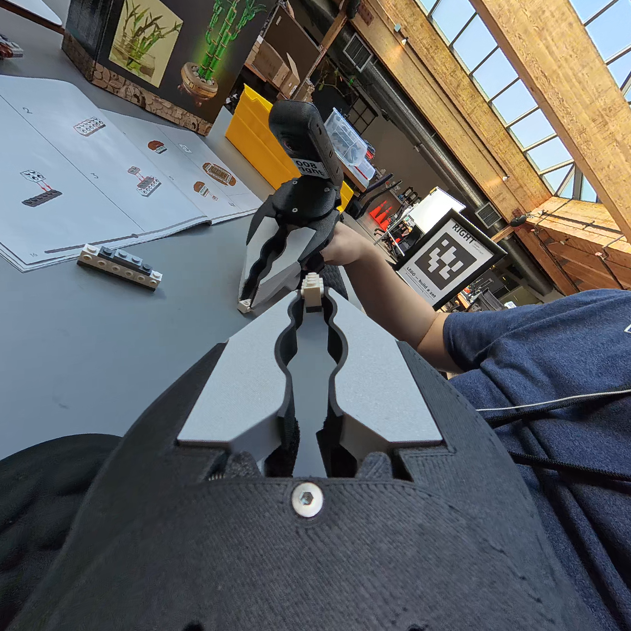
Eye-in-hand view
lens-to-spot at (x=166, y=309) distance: 20.5 cm
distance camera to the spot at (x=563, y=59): 311.5 cm
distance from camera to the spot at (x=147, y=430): 6.7 cm
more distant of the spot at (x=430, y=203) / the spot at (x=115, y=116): the spot at (x=430, y=203)
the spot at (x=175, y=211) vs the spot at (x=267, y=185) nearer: the spot at (x=175, y=211)
